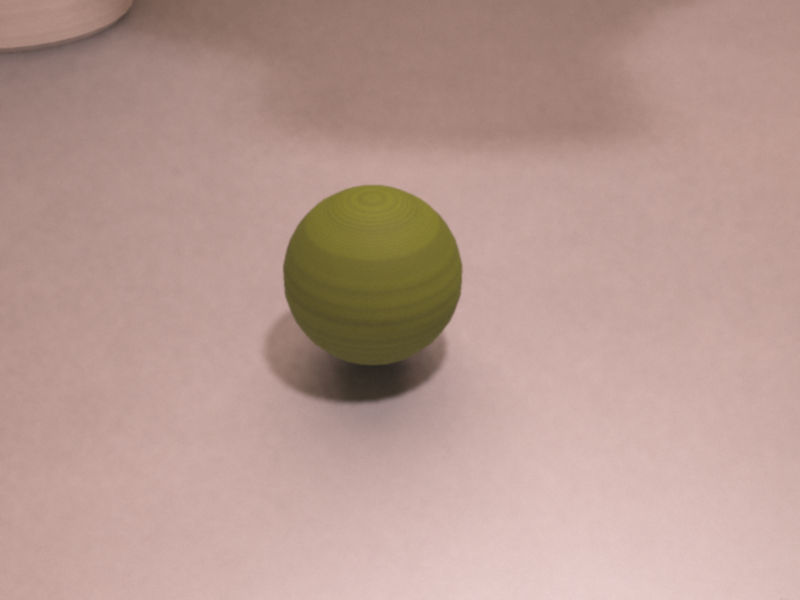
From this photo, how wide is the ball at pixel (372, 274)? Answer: Roughly 54 mm
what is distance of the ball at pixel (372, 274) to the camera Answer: Roughly 312 mm
